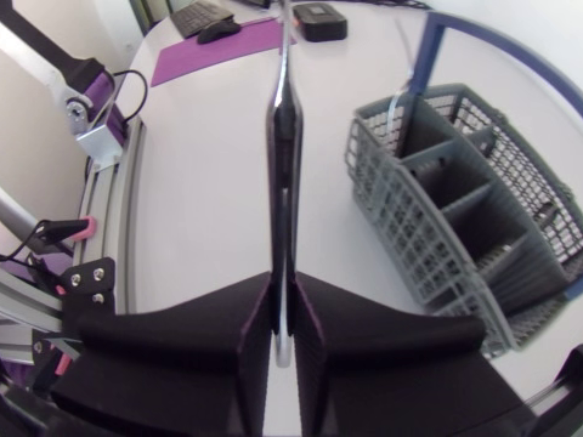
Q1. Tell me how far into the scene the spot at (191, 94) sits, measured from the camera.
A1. approximately 471 mm

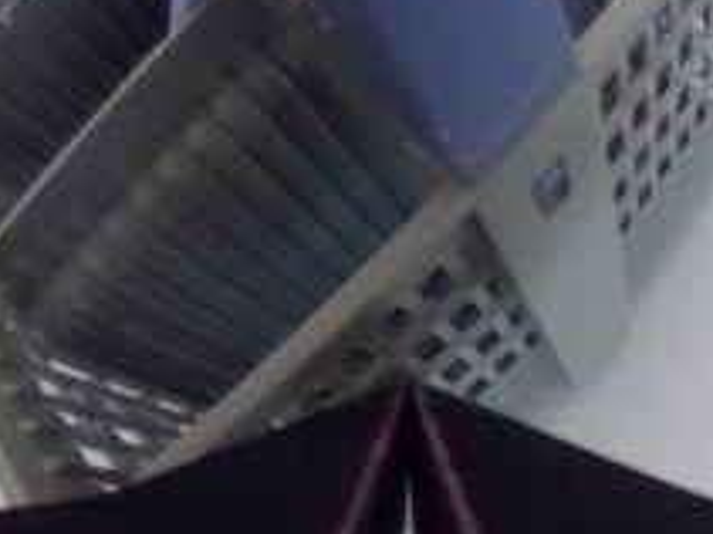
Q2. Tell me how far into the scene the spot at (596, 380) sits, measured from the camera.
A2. approximately 180 mm

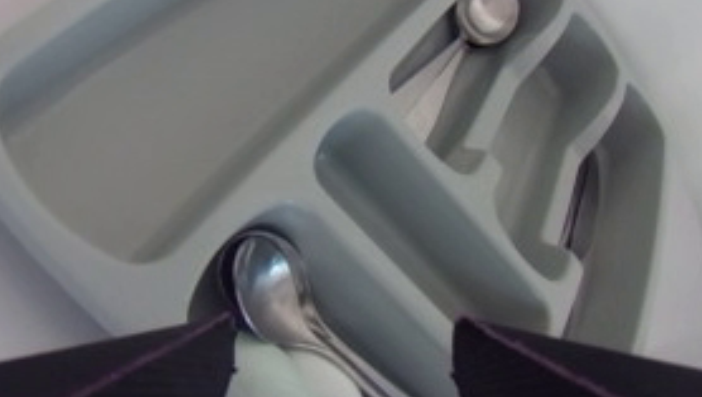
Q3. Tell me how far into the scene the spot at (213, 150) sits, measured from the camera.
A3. approximately 210 mm

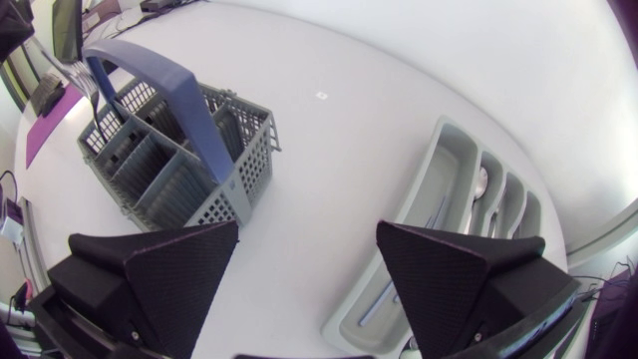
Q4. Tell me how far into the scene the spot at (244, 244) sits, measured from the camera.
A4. approximately 251 mm

